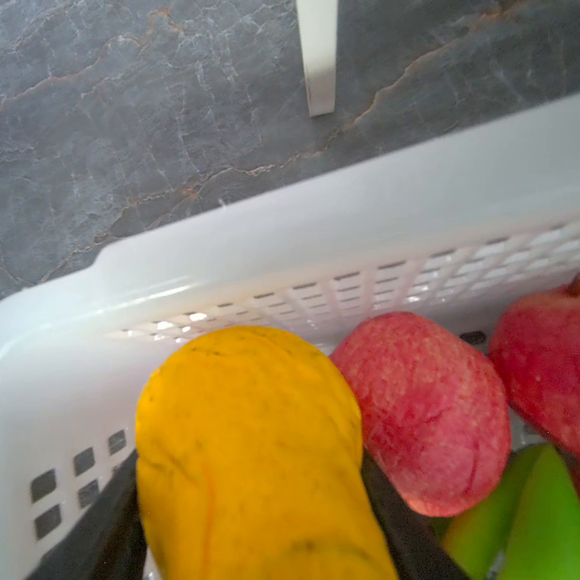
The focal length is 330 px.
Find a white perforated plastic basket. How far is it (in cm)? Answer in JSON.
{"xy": [456, 224], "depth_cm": 6.0}
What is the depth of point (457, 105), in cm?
14.8
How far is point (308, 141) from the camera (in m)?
0.167
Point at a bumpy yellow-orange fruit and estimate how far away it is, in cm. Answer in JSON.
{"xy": [253, 496], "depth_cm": 6.0}
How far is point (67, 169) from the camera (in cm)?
21.1
